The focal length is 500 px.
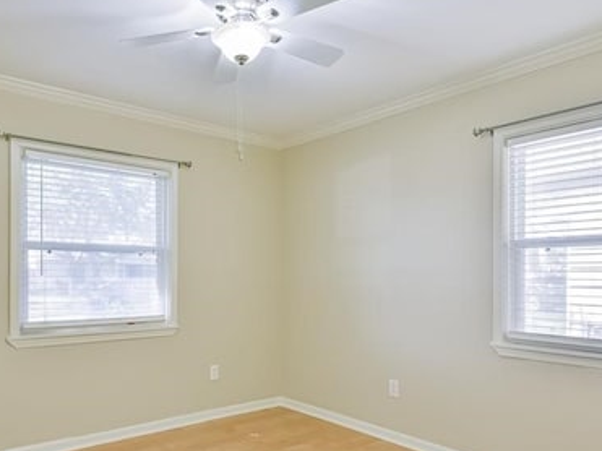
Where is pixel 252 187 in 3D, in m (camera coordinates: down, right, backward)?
(-0.34, -0.46, -4.59)

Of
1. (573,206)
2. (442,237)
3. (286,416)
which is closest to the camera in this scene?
(573,206)

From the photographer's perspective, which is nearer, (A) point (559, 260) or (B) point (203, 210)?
(A) point (559, 260)

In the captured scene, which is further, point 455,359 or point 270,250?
point 270,250

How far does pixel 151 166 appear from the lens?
3.84 meters

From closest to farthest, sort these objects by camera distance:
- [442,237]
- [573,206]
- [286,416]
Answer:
[573,206] < [442,237] < [286,416]

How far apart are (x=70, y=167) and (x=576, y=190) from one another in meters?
3.15

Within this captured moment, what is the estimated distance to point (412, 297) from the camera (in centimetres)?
372

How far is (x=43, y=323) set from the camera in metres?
3.17

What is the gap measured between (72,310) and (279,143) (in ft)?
8.05

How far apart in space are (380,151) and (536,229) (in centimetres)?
131

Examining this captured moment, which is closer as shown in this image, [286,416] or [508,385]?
[508,385]

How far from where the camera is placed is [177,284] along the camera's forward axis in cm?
395

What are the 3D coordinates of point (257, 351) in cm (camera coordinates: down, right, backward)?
(115, -41, -449)

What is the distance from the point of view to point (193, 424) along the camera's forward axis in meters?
3.89

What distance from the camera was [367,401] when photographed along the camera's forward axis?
12.9ft

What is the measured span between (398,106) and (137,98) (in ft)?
6.22

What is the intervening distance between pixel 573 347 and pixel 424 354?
0.96m

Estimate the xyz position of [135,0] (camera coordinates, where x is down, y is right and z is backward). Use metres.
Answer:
(-1.03, -0.77, -2.34)

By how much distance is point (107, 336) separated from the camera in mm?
3484

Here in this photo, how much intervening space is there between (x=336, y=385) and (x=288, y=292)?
0.98 meters

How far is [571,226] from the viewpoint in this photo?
300 centimetres

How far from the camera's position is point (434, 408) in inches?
138
